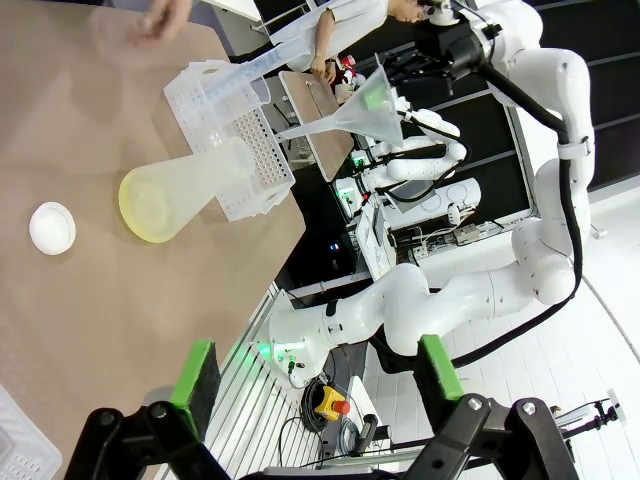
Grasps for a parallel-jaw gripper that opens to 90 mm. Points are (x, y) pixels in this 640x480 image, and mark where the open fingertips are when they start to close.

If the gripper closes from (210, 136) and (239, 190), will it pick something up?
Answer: Yes

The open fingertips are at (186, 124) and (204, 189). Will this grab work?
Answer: No

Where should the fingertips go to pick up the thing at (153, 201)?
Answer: [[208, 137], [226, 196]]

